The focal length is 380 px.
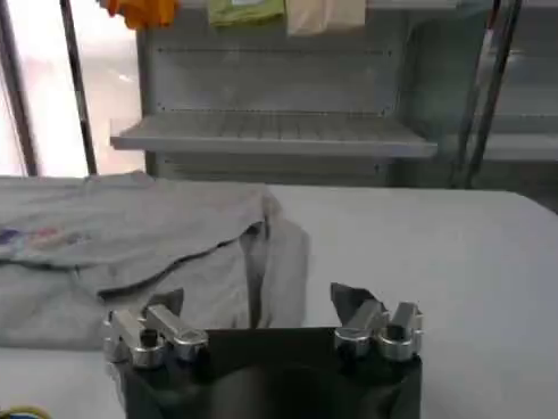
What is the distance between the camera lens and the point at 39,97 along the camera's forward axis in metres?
1.59

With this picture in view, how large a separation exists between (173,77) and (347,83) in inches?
24.02

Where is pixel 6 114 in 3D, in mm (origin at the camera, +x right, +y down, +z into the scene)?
(-1252, -436, 1632)

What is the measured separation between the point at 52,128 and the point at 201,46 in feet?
2.83

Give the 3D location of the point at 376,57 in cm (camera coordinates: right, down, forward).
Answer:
(32.2, -50.3, 128.4)

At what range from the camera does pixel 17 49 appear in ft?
4.96

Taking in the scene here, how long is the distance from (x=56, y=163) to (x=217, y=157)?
87.1 centimetres

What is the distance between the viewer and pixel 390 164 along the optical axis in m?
1.40

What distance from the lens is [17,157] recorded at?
5.635 feet

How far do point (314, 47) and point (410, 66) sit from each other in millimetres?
327

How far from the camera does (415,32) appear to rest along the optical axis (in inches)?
49.03

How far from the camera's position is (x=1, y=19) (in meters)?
1.46

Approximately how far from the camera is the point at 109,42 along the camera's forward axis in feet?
4.79

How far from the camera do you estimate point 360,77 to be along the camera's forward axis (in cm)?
131.5

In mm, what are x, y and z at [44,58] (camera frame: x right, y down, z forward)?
(-986, -634, 1514)

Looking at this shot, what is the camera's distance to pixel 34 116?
1.62 m

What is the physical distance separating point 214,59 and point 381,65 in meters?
0.57
